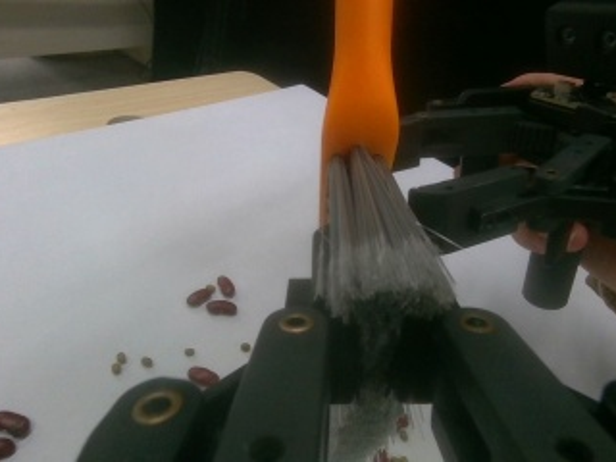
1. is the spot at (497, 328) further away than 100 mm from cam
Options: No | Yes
No
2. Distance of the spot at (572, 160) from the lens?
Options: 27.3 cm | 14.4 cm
14.4 cm
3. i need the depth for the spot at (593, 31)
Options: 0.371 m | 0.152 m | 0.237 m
0.152 m
